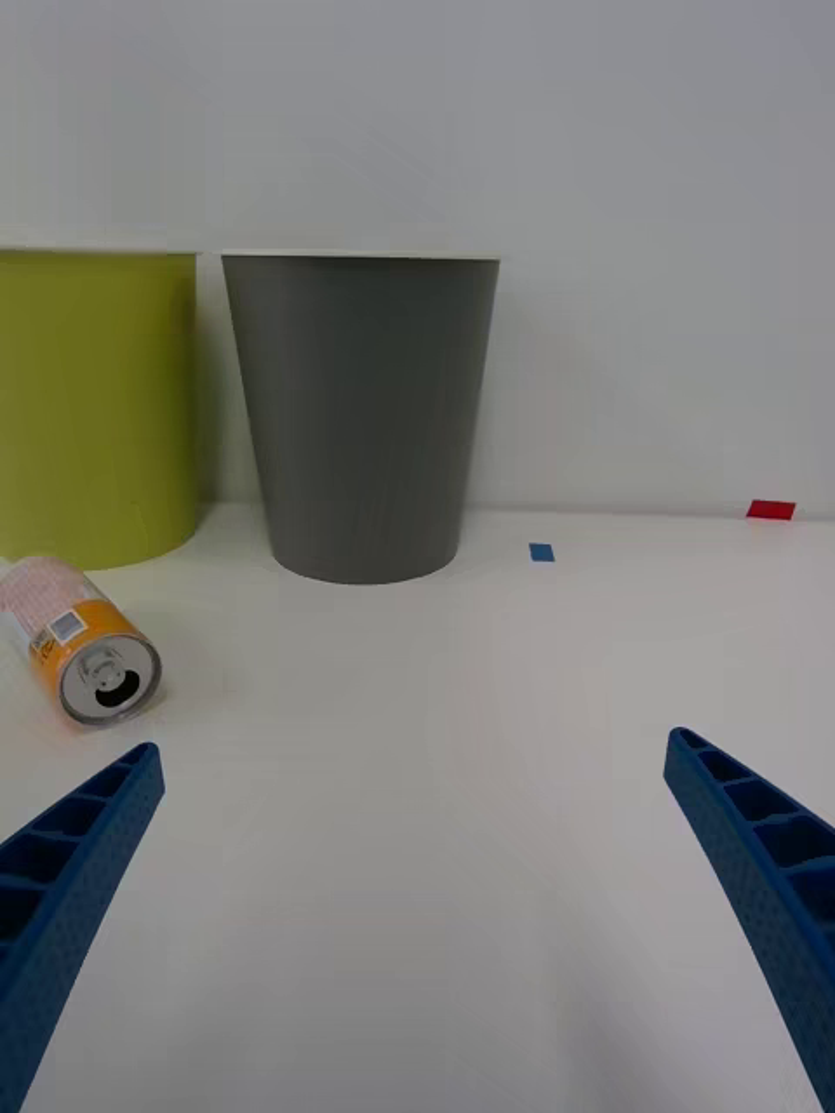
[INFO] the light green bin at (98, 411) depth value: 47.4cm
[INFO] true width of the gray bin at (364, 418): 16.8cm
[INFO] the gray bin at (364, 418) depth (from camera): 45.3cm
